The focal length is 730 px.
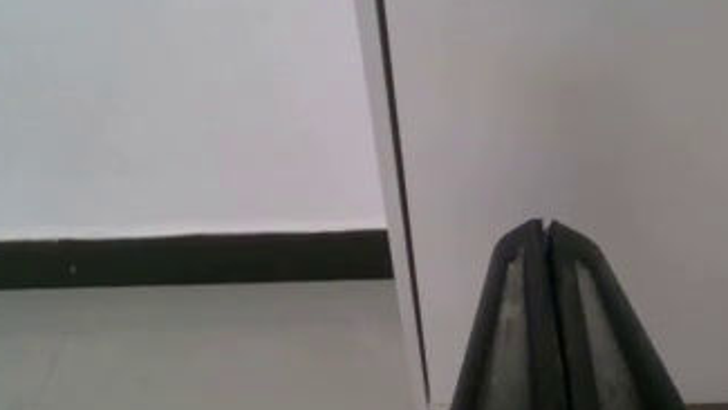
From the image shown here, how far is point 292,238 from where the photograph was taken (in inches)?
24.72

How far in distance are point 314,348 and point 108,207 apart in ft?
0.659

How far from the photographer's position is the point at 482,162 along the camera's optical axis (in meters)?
0.297

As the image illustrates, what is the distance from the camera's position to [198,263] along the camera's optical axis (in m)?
0.651

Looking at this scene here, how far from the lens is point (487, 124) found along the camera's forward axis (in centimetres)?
28.5

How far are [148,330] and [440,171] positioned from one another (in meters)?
0.421

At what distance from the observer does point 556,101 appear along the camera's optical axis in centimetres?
27.6

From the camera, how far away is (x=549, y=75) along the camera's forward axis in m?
0.269

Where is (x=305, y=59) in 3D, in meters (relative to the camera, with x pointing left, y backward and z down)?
(0.037, -0.527, -0.099)

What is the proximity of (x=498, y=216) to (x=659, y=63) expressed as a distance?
3.66 inches

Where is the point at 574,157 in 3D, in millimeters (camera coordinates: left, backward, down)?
(-86, -292, -20)

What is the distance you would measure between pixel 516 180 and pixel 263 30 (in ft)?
0.893

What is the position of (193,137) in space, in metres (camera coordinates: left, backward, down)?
(0.124, -0.581, -0.049)

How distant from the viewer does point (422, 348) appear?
382 mm

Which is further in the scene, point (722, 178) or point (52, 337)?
point (52, 337)

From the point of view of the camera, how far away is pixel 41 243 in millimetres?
657

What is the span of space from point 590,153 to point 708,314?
127mm

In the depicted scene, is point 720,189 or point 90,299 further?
point 90,299

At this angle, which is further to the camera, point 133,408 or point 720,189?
point 133,408

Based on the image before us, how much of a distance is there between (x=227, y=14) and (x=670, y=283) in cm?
33.6

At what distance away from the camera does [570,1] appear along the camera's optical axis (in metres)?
0.250
